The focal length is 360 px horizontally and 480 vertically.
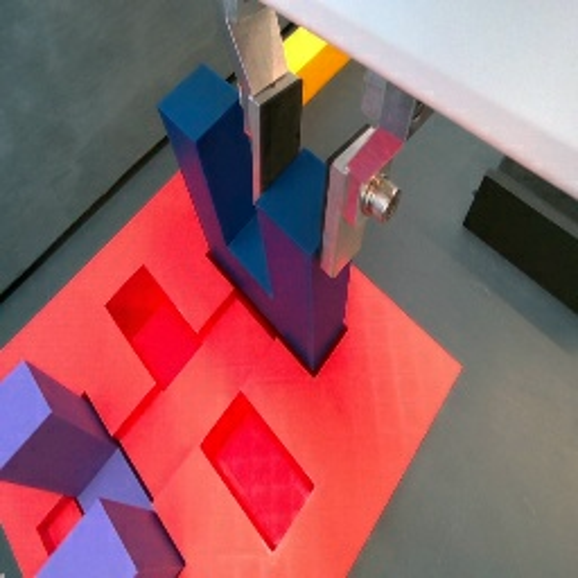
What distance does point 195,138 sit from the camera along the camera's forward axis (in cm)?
16.1

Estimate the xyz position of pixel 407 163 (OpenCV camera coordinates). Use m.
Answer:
(0.122, -0.093, 0.342)

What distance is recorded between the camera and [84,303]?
0.808 feet

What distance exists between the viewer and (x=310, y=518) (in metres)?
0.188

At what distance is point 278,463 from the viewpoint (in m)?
0.241

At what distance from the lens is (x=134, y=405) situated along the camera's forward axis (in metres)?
0.217

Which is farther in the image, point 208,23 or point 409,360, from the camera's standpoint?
point 208,23

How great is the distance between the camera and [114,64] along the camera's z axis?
34.0 cm

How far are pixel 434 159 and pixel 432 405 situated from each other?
210 millimetres

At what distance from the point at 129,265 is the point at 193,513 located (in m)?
0.137

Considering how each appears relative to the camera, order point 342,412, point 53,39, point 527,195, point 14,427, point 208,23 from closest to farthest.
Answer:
point 14,427
point 342,412
point 527,195
point 53,39
point 208,23

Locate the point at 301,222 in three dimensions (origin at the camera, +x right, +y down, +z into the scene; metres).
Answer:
(0.007, -0.020, 0.138)

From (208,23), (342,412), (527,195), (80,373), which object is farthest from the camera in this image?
(208,23)

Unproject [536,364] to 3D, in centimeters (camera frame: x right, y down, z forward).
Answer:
(19.0, 4.1, 26.2)

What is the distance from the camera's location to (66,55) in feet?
1.049

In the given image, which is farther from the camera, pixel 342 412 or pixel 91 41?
pixel 91 41

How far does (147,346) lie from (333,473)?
162 millimetres

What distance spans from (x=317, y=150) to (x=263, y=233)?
0.734ft

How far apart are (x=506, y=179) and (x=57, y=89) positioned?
0.386 metres

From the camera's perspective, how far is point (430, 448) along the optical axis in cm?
24.6

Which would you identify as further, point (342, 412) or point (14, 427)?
point (342, 412)

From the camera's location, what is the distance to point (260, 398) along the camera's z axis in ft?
0.700

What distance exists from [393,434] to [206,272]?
14.5 centimetres
